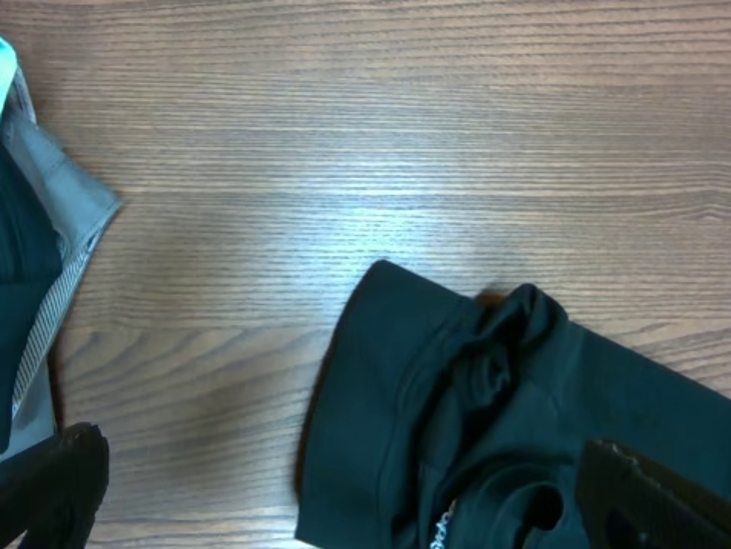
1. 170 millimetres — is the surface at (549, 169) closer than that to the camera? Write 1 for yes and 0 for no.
0
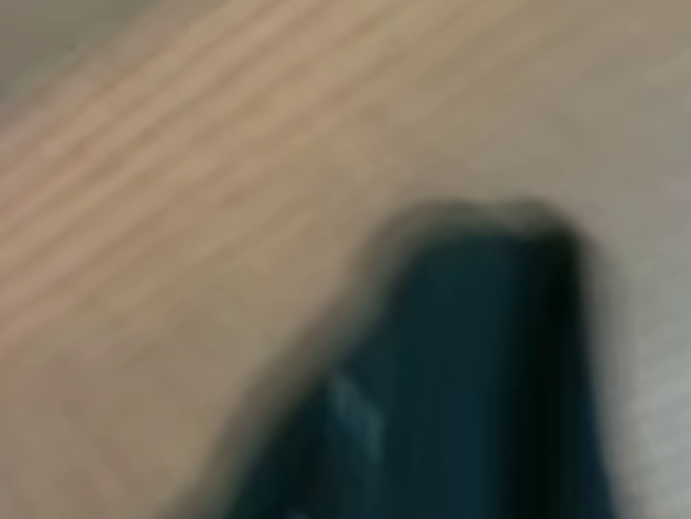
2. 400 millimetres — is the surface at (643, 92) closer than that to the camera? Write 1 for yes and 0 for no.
1
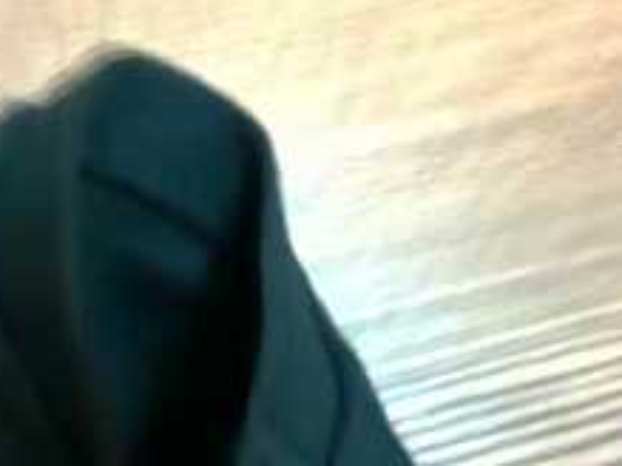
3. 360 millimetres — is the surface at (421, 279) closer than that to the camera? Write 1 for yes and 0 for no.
1
